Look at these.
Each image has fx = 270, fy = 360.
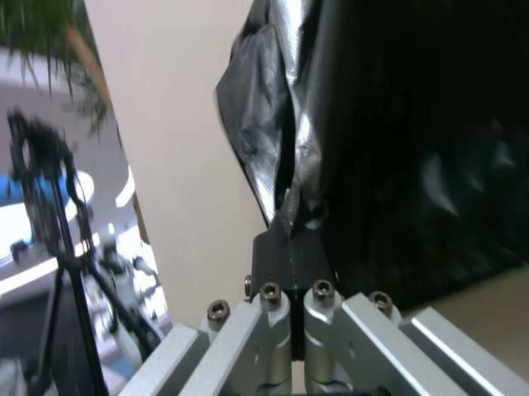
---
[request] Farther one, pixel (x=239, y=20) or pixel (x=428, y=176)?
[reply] Pixel (x=239, y=20)
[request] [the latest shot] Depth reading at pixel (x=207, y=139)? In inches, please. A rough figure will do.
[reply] ~20 inches
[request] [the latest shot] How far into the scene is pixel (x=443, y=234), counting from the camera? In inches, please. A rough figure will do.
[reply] ~10 inches
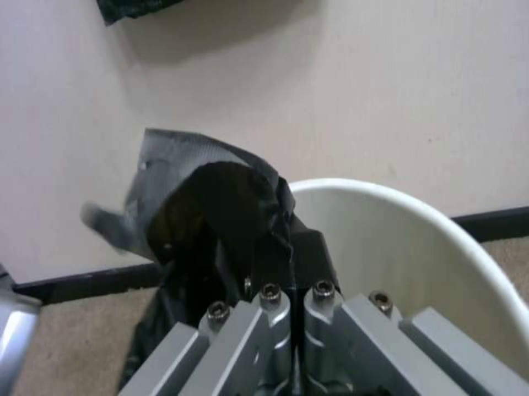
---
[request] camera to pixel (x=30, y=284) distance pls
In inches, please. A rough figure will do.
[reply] ~26 inches
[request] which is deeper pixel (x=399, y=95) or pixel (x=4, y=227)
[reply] Pixel (x=4, y=227)
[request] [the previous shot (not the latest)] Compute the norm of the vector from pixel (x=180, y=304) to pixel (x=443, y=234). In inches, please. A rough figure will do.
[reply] ~22 inches
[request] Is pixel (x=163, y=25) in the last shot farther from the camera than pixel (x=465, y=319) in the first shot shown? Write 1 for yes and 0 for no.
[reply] 1
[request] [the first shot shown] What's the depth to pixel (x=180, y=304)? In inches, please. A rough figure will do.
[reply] ~25 inches
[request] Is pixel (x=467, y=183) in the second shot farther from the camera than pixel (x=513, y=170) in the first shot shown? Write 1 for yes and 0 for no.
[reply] 1
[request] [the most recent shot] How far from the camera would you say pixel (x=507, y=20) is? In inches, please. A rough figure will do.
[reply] ~16 inches
